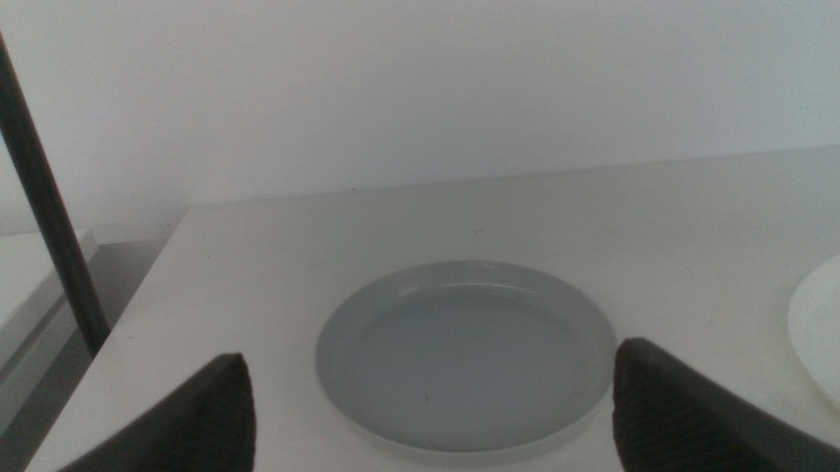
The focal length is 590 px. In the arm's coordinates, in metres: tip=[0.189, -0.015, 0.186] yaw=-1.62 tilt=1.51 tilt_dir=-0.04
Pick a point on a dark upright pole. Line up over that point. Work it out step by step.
Dark upright pole: pixel (47, 197)
Spot straight below the gripper: below the picture
Gap right in the picture ≈ -0.252 m
Gap up in the picture ≈ 0.276 m
Picture right, in the arm's axes = (cos(yaw), sin(yaw)) = (cos(-1.62), sin(-1.62)) = (-0.049, -0.999)
Picture up, in the arm's axes = (-sin(yaw), cos(yaw)) = (0.999, -0.049)
Move = gap right × picture right + gap up × picture up = -0.252 × (-0.049, -0.999) + 0.276 × (0.999, -0.049) = (0.288, 0.238) m
New position = tip + move = (0.189, -0.015) + (0.288, 0.238) = (0.477, 0.223) m
Distance to move = √(0.288² + 0.238²) = 0.374 m
Lined up before the move (within 0.02 m)? 0.374 ≥ 0.02, so no
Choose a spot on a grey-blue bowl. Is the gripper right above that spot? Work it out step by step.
Grey-blue bowl: pixel (467, 354)
Spot straight below the gripper: below the picture
Gap right in the picture ≈ 0.019 m
Gap up in the picture ≈ 0.221 m
Picture right, in the arm's axes = (cos(yaw), sin(yaw)) = (cos(-1.62), sin(-1.62)) = (-0.049, -0.999)
Picture up, in the arm's axes = (-sin(yaw), cos(yaw)) = (0.999, -0.049)
Move = gap right × picture right + gap up × picture up = 0.019 × (-0.049, -0.999) + 0.221 × (0.999, -0.049) = (0.220, -0.030) m
New position = tip + move = (0.189, -0.015) + (0.220, -0.030) = (0.409, -0.045) m
Distance to move = √(0.220² + (-0.030)²) = 0.222 m
Lined up (within 0.02 m)? 0.222 ≥ 0.02, so no
